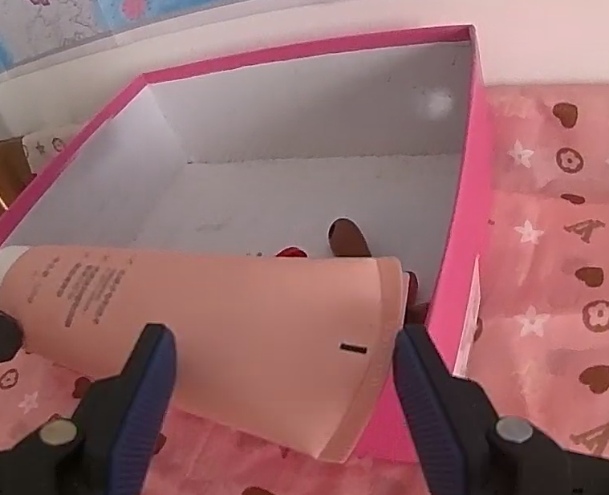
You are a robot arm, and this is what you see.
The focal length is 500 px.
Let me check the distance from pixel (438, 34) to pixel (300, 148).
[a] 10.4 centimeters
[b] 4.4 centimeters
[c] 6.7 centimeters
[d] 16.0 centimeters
[d] 16.0 centimeters
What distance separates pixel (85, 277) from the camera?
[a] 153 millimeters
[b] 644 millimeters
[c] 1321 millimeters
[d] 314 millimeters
[a] 153 millimeters
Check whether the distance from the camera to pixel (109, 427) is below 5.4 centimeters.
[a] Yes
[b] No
[b] No
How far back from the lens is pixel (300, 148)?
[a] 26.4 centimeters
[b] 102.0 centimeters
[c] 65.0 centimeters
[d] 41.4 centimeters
[d] 41.4 centimeters
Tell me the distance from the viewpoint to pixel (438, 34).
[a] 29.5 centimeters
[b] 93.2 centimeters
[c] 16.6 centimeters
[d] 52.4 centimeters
[a] 29.5 centimeters
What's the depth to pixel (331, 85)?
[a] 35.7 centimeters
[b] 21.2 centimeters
[a] 35.7 centimeters
